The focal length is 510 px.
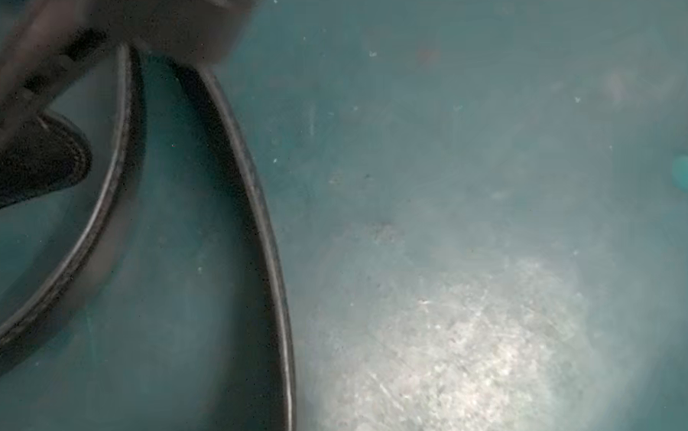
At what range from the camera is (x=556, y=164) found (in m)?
0.20

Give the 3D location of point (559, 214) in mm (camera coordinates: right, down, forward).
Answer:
(69, 1, 192)

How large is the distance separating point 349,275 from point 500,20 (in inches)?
4.00

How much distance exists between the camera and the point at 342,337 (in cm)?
16.6

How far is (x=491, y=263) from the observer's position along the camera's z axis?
0.18 metres

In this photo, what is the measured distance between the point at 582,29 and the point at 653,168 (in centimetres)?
5.1

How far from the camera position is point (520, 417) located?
0.566 ft

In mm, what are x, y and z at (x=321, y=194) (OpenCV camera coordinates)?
(-9, -6, 176)

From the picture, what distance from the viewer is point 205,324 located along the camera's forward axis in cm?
15.7

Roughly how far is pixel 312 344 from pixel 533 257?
0.259 feet

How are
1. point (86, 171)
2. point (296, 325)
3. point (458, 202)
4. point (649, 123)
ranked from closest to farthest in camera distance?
point (86, 171) < point (296, 325) < point (458, 202) < point (649, 123)

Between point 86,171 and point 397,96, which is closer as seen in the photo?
point 86,171

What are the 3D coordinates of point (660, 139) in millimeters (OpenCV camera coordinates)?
(105, -22, 206)

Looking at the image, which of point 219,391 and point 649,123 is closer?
point 219,391

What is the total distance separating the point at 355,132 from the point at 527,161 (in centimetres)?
5.9

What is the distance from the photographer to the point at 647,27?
216 millimetres

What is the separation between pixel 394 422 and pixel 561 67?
0.13 meters

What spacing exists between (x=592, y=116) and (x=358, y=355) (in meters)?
0.11

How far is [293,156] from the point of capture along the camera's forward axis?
0.581ft

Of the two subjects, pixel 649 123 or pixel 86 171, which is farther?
pixel 649 123

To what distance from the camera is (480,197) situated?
0.616ft

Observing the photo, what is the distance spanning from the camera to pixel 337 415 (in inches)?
6.29

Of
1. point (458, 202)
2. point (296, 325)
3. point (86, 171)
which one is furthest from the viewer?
point (458, 202)
